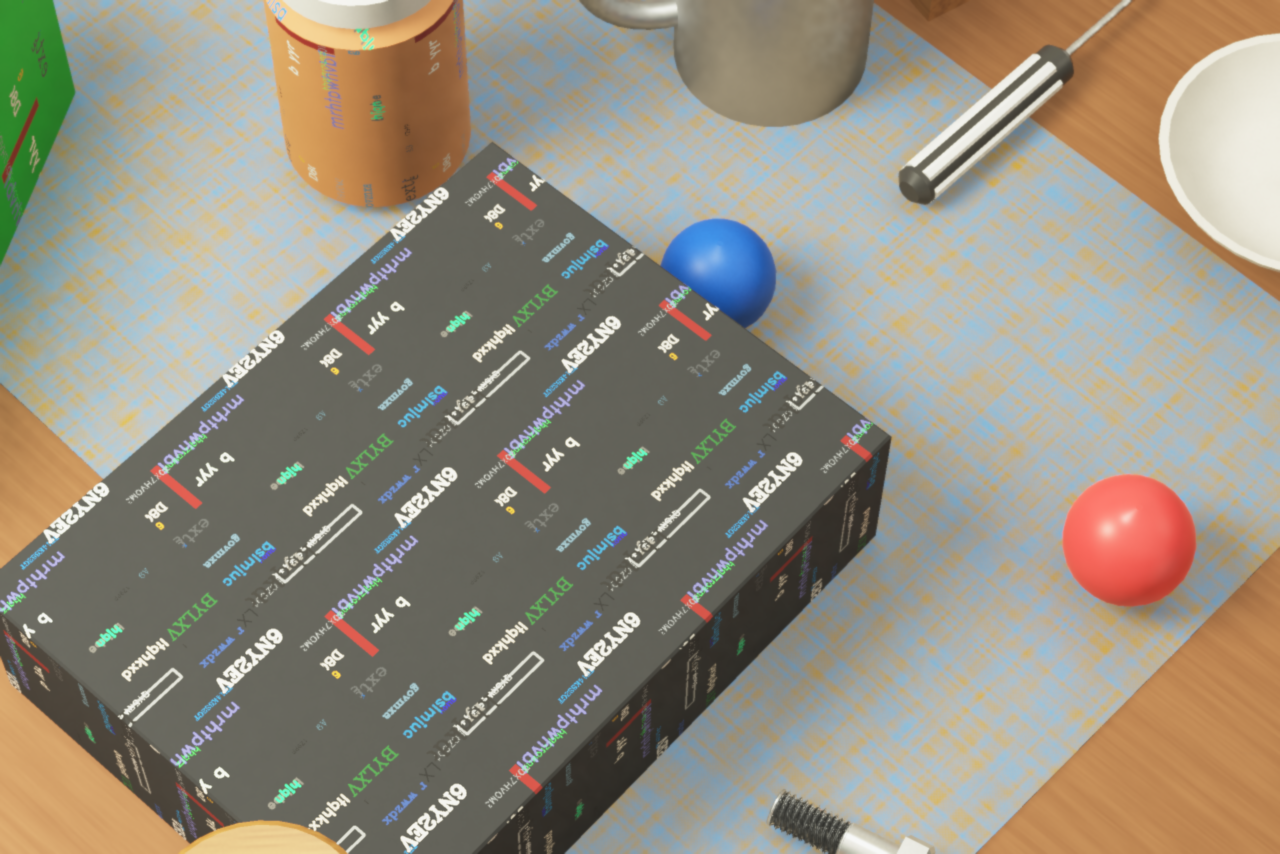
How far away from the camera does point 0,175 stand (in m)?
0.941

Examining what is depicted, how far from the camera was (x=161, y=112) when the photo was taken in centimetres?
99.3

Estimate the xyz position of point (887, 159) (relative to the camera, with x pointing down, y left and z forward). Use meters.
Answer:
(-0.089, -0.083, 0.986)

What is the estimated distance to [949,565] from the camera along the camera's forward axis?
0.906 m

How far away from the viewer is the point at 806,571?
87.4cm

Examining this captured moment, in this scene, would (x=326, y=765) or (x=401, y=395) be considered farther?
(x=401, y=395)

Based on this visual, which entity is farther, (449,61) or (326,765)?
(449,61)

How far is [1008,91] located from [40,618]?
1.213 ft

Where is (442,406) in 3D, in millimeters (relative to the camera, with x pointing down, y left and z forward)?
(-6, 58, 862)

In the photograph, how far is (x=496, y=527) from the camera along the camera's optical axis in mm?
841

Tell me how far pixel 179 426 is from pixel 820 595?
0.200 m

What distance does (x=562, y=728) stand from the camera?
809 millimetres

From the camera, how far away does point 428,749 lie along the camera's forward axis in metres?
0.805

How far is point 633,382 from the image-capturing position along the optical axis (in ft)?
2.846

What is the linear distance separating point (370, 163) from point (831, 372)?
0.532 ft

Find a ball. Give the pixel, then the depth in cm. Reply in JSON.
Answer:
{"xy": [724, 267], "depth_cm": 92.0}

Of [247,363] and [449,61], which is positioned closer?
[247,363]

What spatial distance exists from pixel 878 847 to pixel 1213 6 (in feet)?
1.142
